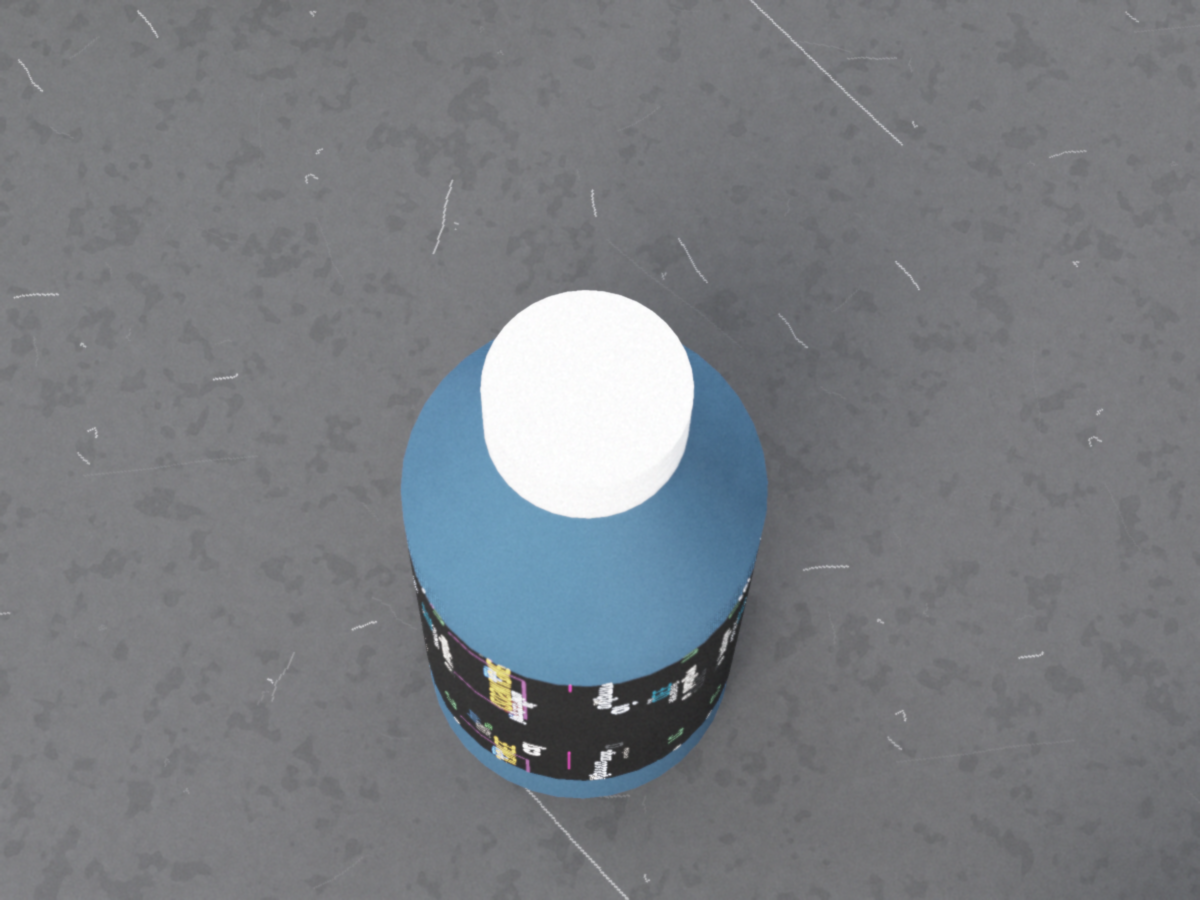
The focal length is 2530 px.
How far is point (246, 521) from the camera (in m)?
0.495
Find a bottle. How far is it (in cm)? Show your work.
Pixel: (582, 544)
Edge pixels: (402, 502), (749, 584)
Size in the image = √((749 - 402)² + (584 - 502)²) = 357 px
Real size ≈ 5.6 cm
Distance from the camera = focal length × real size / size in the image = 2530 × 5.6 / 357 = 39.7 cm
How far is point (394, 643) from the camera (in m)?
0.487
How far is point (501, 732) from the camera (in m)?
0.443
